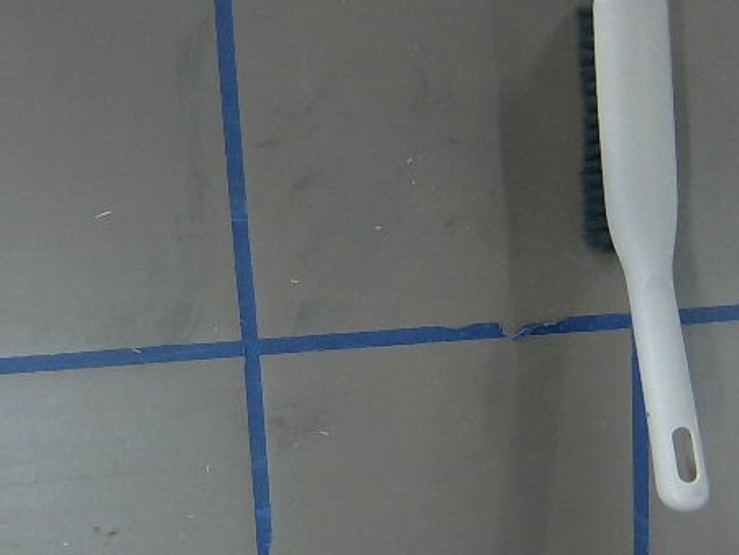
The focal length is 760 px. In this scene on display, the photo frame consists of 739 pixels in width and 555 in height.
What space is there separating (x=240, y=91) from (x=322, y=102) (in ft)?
0.156

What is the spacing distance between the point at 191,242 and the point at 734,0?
347 millimetres

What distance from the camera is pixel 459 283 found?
1.515 feet

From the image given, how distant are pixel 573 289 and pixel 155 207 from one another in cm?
25.5

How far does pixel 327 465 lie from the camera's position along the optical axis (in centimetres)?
46.4

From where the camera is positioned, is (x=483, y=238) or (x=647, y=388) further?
(x=483, y=238)

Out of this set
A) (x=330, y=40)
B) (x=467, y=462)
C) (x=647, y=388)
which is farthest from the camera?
(x=467, y=462)

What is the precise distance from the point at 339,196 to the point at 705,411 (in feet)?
0.866

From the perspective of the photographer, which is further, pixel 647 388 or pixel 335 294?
pixel 335 294

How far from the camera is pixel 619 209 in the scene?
0.413 meters

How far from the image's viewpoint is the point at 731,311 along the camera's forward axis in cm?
47.9

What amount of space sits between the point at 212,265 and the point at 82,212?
81 millimetres

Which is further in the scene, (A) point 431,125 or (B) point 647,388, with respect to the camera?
(A) point 431,125

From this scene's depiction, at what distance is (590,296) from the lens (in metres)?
0.470

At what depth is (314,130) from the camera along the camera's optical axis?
44.6 cm

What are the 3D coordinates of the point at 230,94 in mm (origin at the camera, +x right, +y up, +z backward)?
(-80, 105, -440)

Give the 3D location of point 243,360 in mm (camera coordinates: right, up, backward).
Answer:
(-76, -50, -454)

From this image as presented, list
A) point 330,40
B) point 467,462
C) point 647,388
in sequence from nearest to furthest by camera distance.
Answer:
point 647,388 → point 330,40 → point 467,462

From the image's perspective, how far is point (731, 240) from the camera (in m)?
0.475

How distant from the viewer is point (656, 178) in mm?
412

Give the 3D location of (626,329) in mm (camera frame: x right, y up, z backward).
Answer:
(157, -32, -474)

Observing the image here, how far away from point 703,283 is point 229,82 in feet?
1.012

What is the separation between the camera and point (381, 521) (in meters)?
0.470
